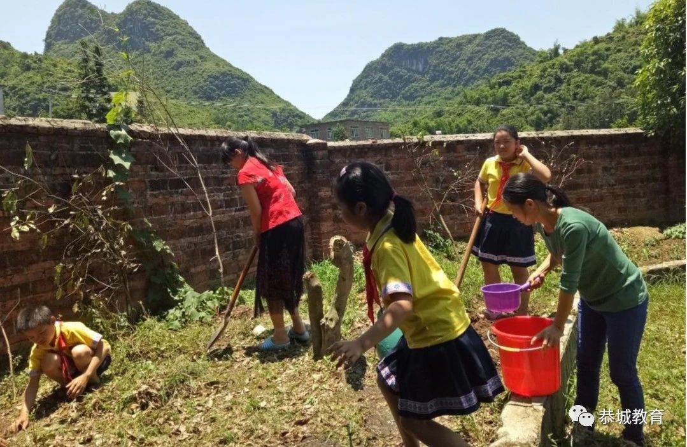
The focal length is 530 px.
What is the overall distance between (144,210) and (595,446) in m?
4.18

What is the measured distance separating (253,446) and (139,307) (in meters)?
2.54

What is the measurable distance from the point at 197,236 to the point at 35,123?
191cm

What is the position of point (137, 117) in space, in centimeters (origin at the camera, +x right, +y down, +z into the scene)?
(-204, -105, 527)

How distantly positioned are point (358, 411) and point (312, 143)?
14.5 ft

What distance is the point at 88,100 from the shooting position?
7.05 m

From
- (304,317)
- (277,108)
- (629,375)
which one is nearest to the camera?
(629,375)

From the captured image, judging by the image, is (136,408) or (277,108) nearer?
(136,408)

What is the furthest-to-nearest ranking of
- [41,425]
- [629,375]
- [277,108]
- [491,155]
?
[277,108]
[491,155]
[41,425]
[629,375]

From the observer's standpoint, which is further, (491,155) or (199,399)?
(491,155)

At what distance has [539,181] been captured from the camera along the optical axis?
2.54 m

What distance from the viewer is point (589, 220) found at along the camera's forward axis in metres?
2.43

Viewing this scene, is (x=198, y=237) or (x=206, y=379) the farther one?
(x=198, y=237)

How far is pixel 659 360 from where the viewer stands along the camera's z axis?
150 inches

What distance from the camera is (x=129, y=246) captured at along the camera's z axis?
16.1ft

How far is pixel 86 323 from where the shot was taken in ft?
14.8

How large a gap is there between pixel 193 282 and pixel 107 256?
3.55 ft

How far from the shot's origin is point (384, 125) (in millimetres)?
76250

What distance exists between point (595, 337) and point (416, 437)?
1.21 meters

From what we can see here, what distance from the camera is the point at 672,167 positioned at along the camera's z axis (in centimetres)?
852

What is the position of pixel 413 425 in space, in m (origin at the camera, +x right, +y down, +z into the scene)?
(0.28, 0.80, 2.10)

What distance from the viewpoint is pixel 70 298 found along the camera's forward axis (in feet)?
14.8

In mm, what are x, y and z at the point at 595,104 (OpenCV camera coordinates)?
(21376, -10067, 45031)
